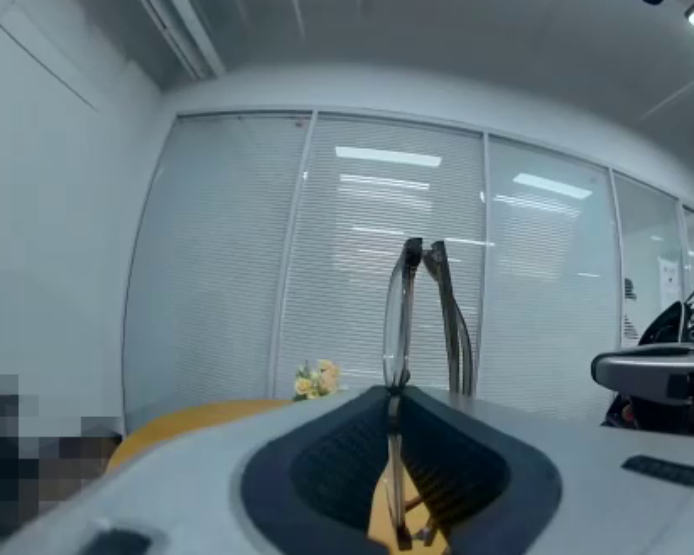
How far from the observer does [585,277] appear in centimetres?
117.4

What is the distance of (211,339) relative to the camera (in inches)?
54.86

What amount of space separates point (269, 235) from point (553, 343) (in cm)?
175.0

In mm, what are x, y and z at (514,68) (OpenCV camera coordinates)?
(1207, -1605, 1312)

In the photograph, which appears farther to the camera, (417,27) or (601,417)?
(417,27)

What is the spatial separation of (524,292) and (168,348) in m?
2.12

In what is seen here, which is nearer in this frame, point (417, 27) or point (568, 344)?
point (568, 344)

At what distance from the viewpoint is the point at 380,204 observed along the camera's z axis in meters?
1.35

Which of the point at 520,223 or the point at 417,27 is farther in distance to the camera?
the point at 417,27

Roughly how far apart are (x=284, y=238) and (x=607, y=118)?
2646mm

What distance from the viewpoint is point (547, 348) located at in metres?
1.17

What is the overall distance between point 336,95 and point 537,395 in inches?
88.35

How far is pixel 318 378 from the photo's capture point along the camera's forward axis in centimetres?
67.1

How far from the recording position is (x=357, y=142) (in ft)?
4.60

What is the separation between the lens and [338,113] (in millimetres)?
1413

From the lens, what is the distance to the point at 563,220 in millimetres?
1220

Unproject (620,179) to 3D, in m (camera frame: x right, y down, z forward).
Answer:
(2.009, -0.727, 1.163)
